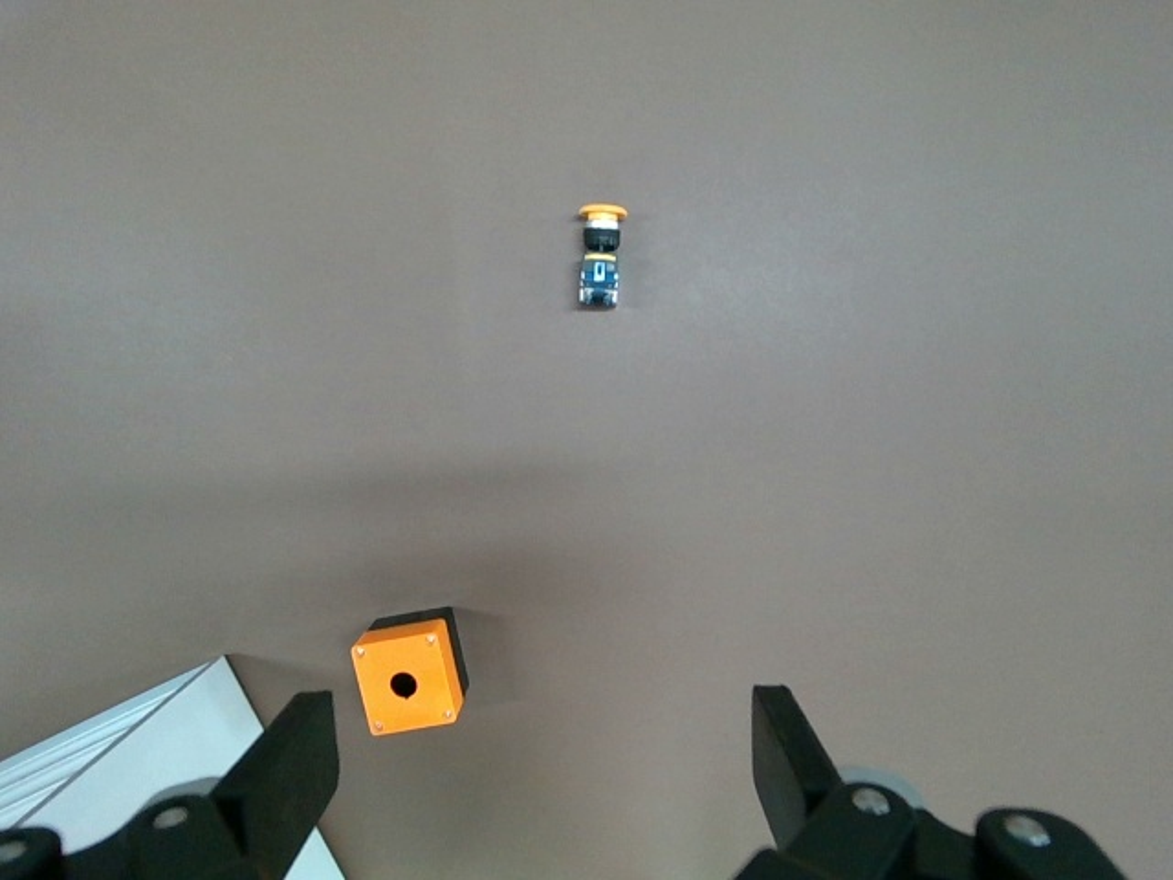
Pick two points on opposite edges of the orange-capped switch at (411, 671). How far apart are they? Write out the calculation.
Actual span: about 8.6 cm
Edges: (358, 682), (463, 661)
Span in pixels = sqrt((463 - 358)^2 + (682 - 661)^2) = 107 px
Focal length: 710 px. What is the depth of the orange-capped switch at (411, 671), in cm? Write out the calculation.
Distance from the camera = focal length * actual span / span in pixels = 710 * 8.6 / 107 = 57.1 cm
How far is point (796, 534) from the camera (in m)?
0.615
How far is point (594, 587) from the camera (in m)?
0.623
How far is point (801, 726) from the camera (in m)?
0.127
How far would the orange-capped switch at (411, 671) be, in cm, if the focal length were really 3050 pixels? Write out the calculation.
Distance from the camera = focal length * actual span / span in pixels = 3050 * 8.6 / 107 = 245.1 cm
